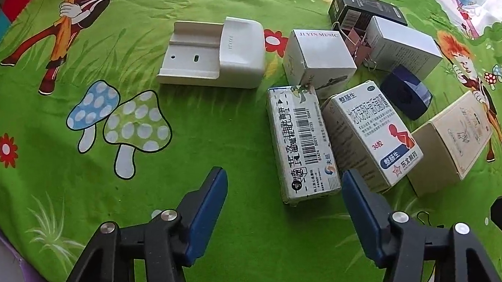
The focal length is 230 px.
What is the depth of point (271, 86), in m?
0.179
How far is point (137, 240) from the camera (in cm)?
6.1
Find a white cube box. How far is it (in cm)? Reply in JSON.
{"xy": [317, 58], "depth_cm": 15.0}
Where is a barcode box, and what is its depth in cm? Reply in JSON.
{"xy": [307, 168], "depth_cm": 12.7}
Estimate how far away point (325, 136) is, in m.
0.139
